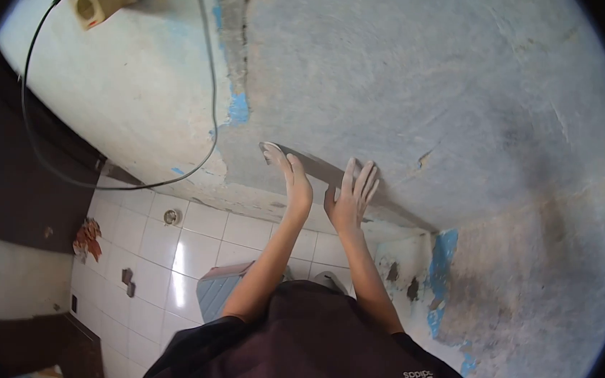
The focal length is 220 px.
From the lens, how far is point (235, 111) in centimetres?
35.9

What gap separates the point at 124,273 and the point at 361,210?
1.585 meters

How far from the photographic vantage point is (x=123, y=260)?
3.758ft

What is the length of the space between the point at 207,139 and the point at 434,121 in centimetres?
46.0

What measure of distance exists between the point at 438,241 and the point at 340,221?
67.2cm

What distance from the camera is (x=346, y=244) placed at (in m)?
0.471

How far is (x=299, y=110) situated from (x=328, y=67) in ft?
0.348

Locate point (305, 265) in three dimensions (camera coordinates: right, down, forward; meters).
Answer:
(0.019, 0.490, 1.373)

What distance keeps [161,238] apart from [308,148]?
1.269m

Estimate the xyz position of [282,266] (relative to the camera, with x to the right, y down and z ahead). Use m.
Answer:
(-0.038, 0.145, 0.395)

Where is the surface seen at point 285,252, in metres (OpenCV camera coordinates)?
(-0.031, 0.117, 0.400)

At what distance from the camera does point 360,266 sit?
1.442 ft

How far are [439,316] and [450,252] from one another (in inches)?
10.85

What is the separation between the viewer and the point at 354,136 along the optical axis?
14.66 inches

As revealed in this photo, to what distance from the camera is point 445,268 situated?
2.462 ft

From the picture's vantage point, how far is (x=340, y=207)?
0.478 metres

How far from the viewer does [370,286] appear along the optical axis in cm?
41.3

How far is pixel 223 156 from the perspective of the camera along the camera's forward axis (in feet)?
1.828
